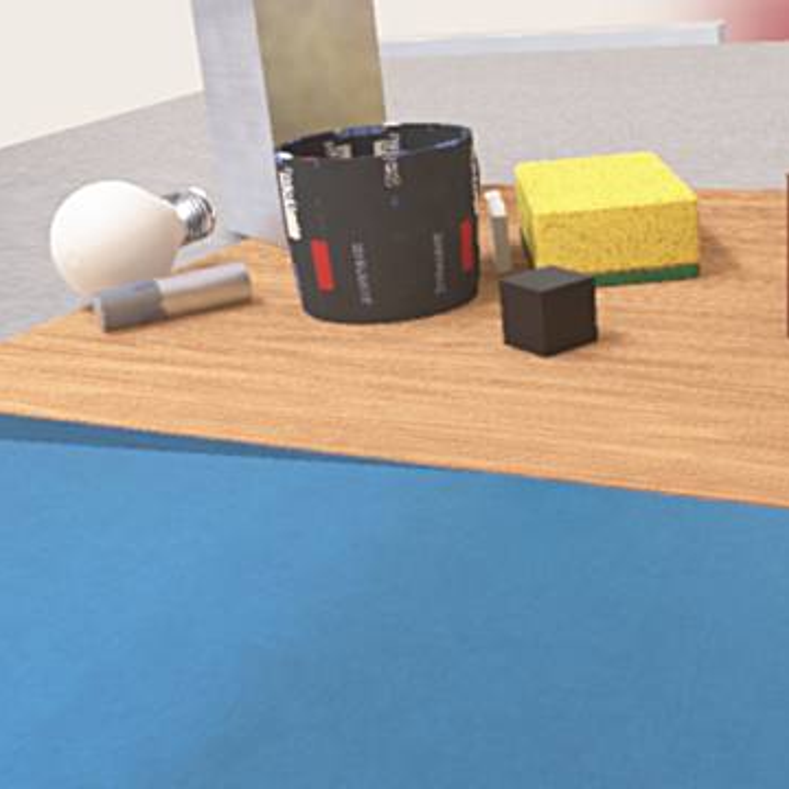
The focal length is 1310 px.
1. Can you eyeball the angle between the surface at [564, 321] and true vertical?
0°.
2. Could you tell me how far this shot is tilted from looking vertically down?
70°.
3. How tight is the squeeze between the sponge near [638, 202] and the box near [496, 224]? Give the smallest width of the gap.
0.01 m.
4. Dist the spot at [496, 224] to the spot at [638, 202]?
0.07 m.
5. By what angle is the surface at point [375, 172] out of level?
90°.
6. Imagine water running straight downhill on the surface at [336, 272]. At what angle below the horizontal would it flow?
86°.
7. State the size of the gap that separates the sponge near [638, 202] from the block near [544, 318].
0.05 m.
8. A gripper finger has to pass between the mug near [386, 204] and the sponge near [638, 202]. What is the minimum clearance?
0.02 m.
